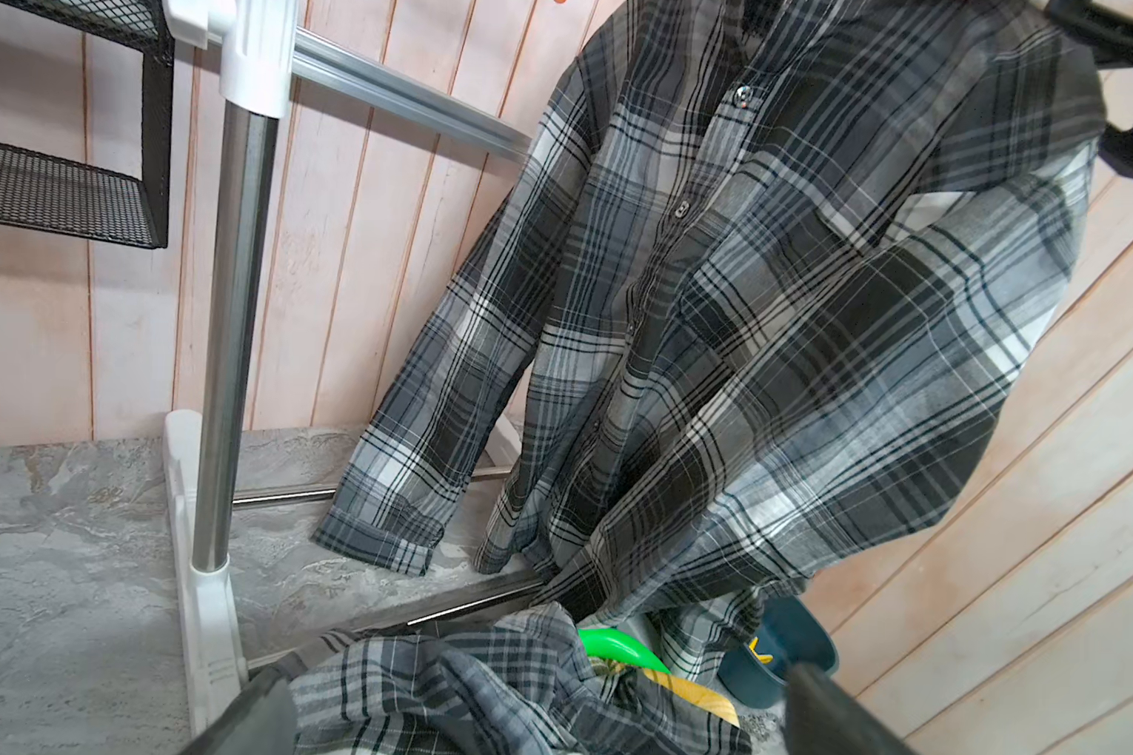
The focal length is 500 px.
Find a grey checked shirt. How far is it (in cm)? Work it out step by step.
Position in the image: (768, 265)
Edges: (516, 184), (985, 445)
Size in the image = sqrt((985 - 516)**2 + (445 - 184)**2) = 537 px
Physical size ~ 37.5 cm
Distance = focal length * physical size / size in the image = 500 * 37.5 / 537 = 34.9 cm
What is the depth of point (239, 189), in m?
0.240
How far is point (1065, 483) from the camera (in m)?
0.543
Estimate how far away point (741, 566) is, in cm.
34.2
